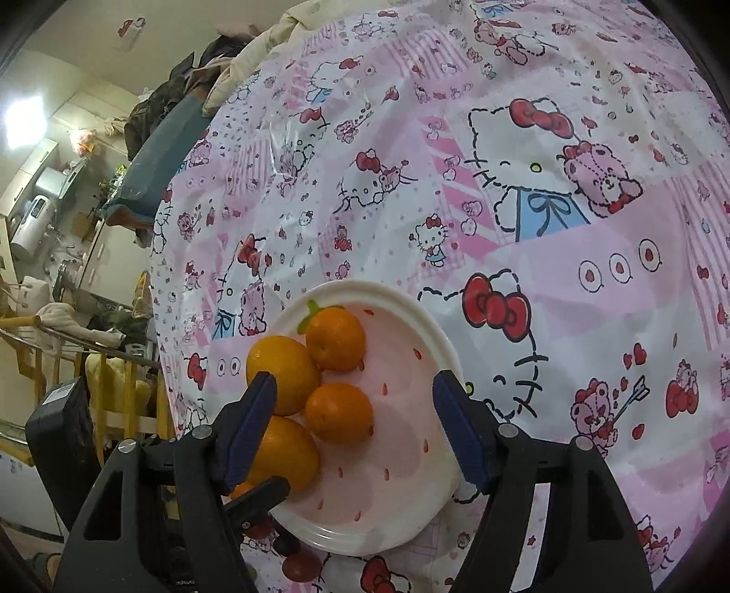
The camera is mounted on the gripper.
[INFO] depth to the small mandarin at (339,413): 6.3 inches.
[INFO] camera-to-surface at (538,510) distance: 3.7 inches.
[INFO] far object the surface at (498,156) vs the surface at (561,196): The surface at (498,156).
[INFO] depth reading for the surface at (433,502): 4.6 inches.
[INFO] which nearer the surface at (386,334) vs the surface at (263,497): The surface at (263,497).
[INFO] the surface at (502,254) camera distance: 5.8 inches.
